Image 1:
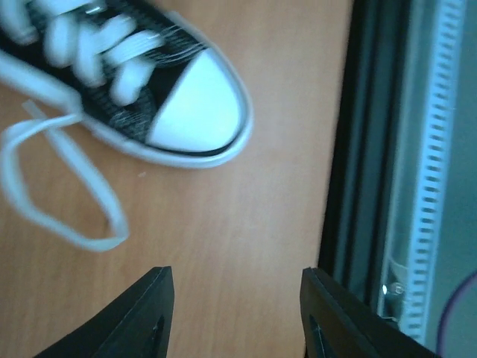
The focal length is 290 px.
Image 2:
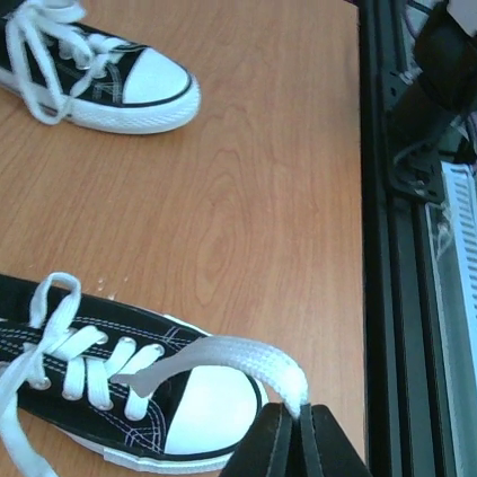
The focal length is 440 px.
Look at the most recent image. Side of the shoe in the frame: left.
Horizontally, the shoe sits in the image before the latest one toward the left.
